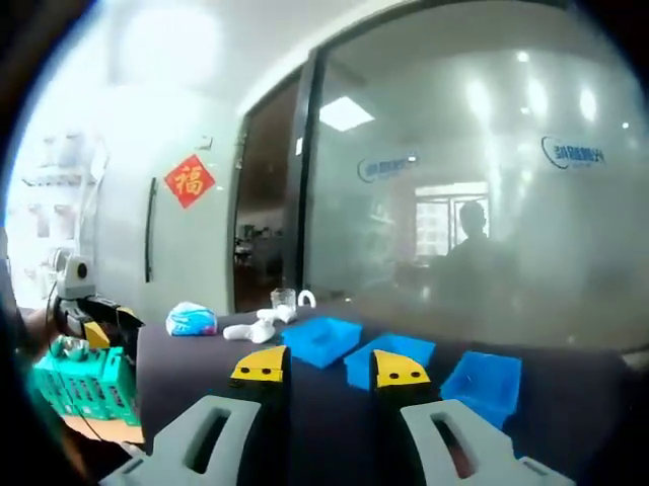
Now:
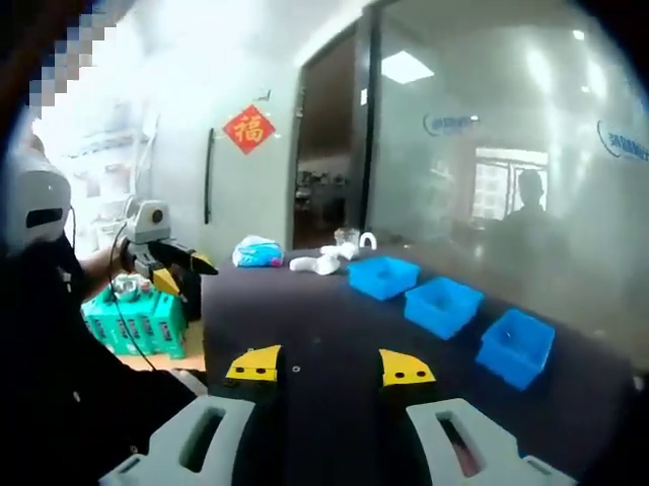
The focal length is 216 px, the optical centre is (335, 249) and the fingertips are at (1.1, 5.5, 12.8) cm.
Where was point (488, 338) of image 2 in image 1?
[447, 389]
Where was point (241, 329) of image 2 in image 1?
[182, 401]
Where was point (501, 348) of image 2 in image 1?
[464, 397]
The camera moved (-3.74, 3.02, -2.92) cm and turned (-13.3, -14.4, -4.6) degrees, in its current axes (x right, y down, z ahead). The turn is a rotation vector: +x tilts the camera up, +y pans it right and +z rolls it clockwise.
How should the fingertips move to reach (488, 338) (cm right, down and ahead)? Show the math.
In image 1: (447, 389)
Lens distortion: too large to triangulate
Depth by eye ≈ 24.1 cm
Right of the camera ≈ 22.8 cm
Down from the camera ≈ 13.3 cm
From the fingertips = (right, down, depth) - fingertips = (22.8, 13.3, 24.1) - (1.1, 5.5, 12.8) = (21.7, 7.8, 11.3) cm
Between the fingers? no
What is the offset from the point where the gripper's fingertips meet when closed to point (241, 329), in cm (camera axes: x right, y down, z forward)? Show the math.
In image 1: (182, 401)
Lens distortion: too large to triangulate
Depth by eye ≈ 31.7 cm
Right of the camera ≈ -15.6 cm
Down from the camera ≈ 13.3 cm
From the fingertips = (right, down, depth) - fingertips = (-15.6, 13.3, 31.7) - (1.1, 5.5, 12.8) = (-16.7, 7.8, 18.9) cm
Between the fingers? no
